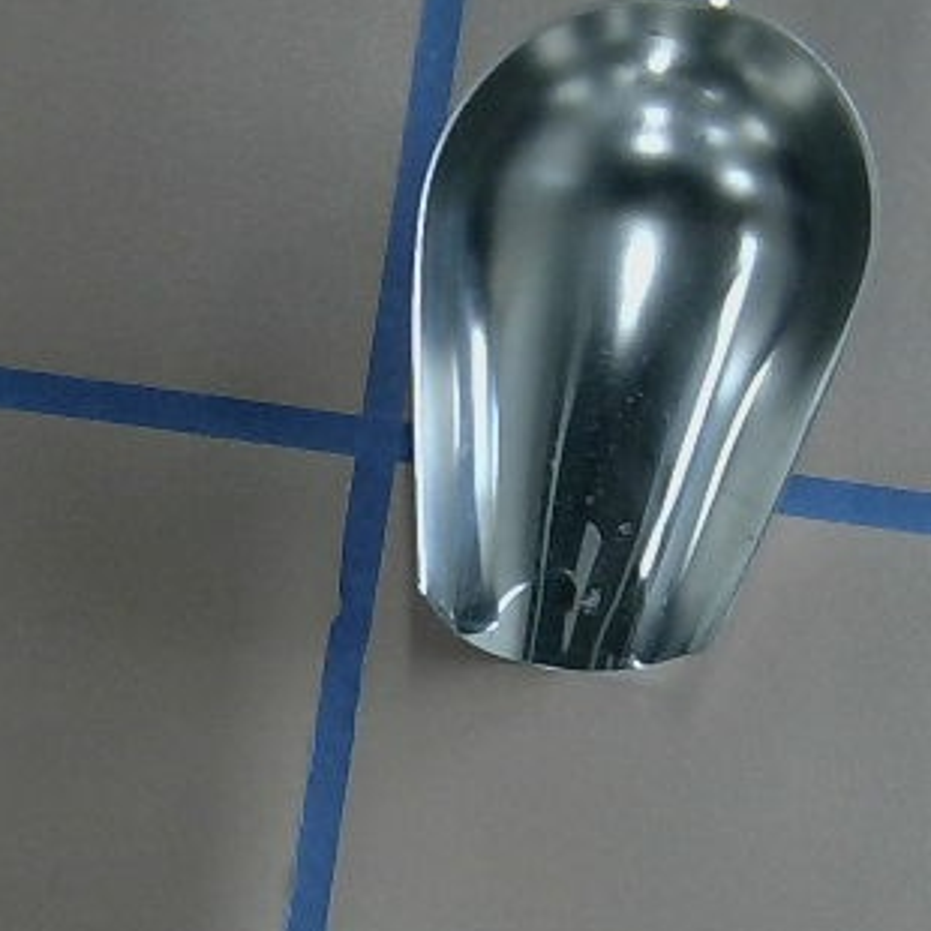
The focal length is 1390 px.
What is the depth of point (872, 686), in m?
0.34
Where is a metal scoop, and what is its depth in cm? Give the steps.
Position in the image: (641, 346)
Opposite edges: (412, 283), (860, 283)
Span in pixels = 860 − 412 = 448 px
Real span ≈ 9.8 cm
Distance = focal length × real span ÷ span in pixels = 1390 × 9.8 ÷ 448 = 30.4 cm
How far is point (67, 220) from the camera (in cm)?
34.7
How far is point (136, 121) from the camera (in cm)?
34.7
